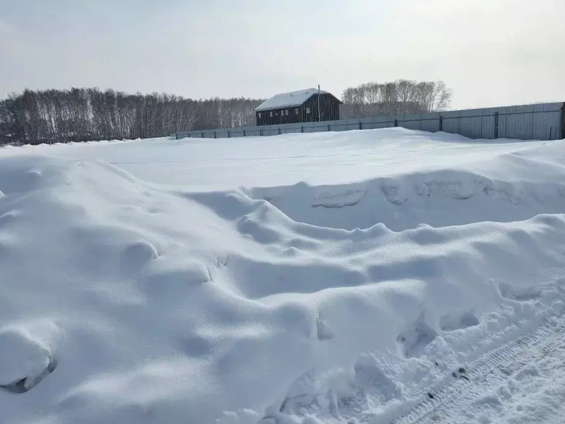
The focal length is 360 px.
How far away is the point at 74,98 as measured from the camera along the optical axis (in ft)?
153

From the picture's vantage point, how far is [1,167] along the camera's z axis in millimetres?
4390

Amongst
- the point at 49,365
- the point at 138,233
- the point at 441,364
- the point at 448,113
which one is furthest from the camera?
the point at 448,113

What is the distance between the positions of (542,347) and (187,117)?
5596 cm

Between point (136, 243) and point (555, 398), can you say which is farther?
point (136, 243)

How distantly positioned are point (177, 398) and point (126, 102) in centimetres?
5459

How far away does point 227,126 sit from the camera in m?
65.1

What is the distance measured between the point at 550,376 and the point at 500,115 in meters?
16.7

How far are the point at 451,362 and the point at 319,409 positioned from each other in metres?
1.13

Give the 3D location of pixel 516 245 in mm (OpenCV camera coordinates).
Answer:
(2637, 375, 4135)

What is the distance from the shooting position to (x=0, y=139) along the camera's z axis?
39718mm

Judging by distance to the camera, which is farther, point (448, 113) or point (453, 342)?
point (448, 113)

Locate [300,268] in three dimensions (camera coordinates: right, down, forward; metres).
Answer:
(0.18, 0.56, 3.60)

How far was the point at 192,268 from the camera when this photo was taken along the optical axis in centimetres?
308

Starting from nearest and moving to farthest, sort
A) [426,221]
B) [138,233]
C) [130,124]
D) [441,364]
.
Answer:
[441,364] < [138,233] < [426,221] < [130,124]

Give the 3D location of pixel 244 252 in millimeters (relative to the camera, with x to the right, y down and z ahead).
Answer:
(-399, 419, 3793)

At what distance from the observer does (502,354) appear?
112 inches

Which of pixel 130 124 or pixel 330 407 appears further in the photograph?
pixel 130 124

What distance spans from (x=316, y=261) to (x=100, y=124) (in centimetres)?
5195

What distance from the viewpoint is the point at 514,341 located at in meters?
2.99

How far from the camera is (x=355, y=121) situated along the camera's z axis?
21909 millimetres

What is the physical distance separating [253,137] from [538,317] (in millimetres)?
21158

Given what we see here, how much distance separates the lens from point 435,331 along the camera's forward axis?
9.93 ft
